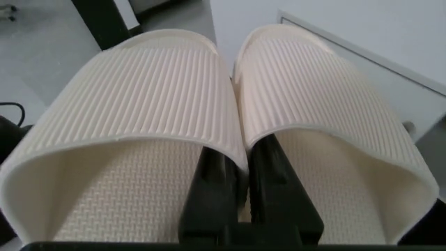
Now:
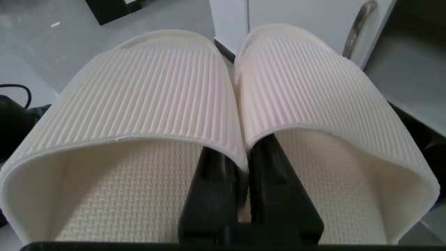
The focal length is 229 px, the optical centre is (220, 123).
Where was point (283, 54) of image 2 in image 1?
moved
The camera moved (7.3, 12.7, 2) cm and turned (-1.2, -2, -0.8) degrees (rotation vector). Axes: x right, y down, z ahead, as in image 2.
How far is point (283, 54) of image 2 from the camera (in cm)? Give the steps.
In image 1: it moved, so can't triangulate
Estimated depth ≈ 11.7 cm
